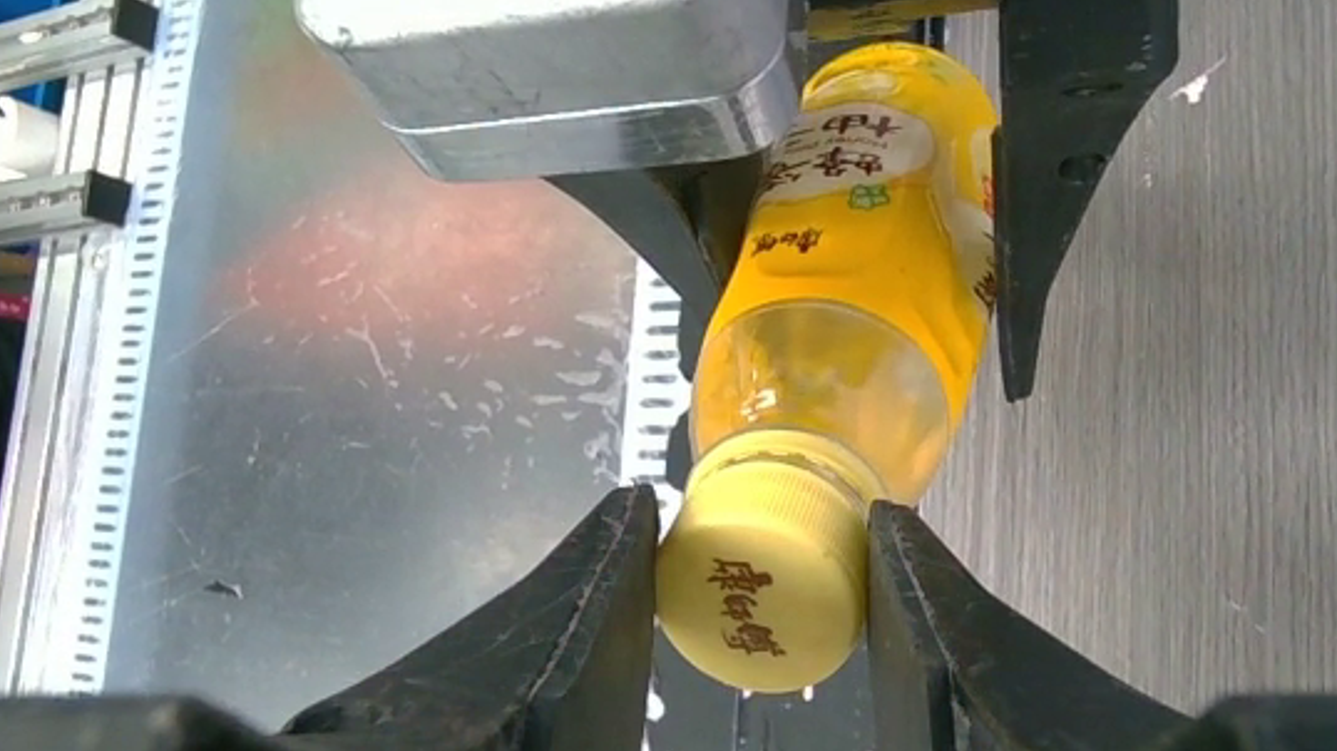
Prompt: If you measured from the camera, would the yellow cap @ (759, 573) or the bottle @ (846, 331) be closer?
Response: yellow cap

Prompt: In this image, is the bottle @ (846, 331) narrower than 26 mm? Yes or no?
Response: No

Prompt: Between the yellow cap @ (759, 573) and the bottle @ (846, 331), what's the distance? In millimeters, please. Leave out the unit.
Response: 51

